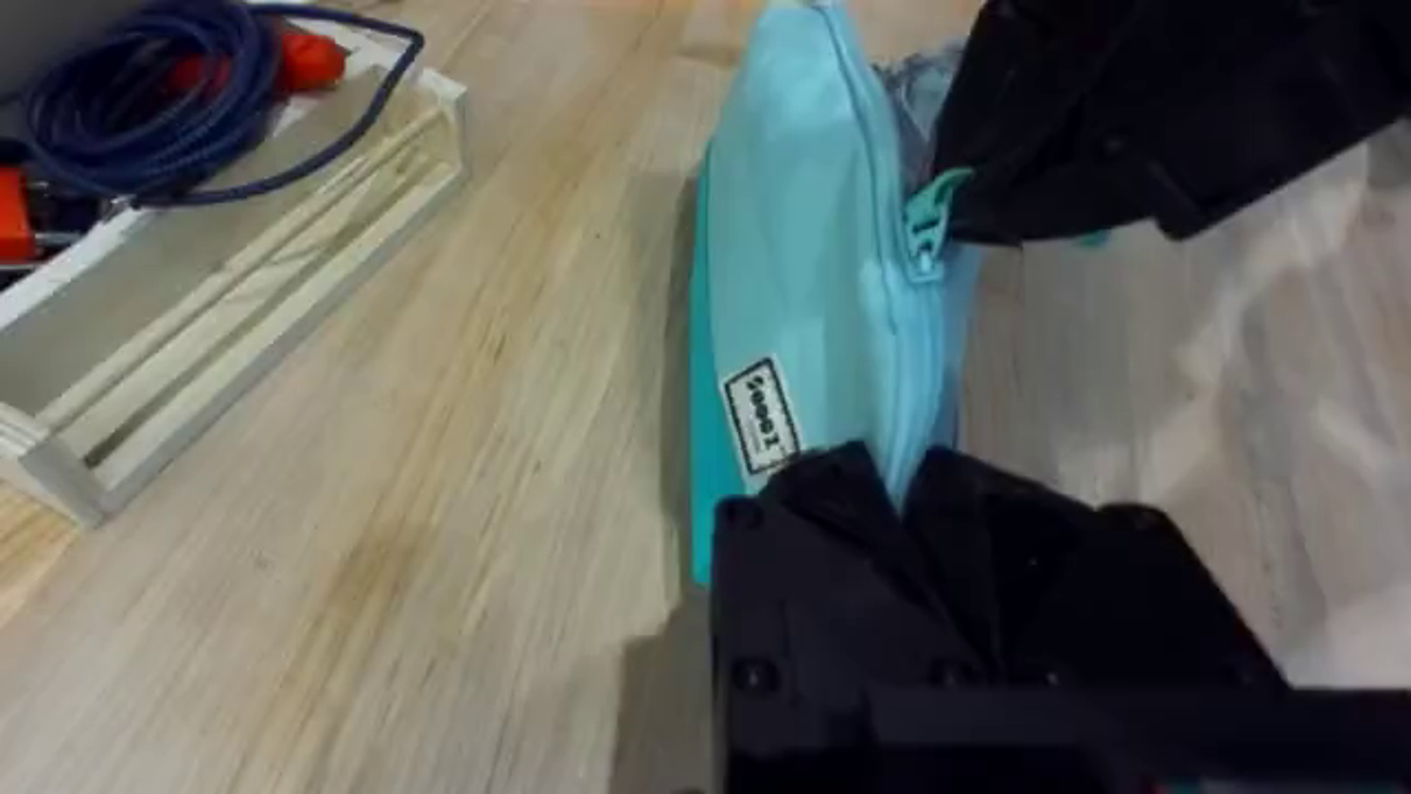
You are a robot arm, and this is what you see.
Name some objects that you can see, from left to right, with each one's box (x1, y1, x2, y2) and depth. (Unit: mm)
white wooden crate: [0, 22, 467, 527]; 246 mm
dark blue rope: [24, 0, 423, 205]; 254 mm

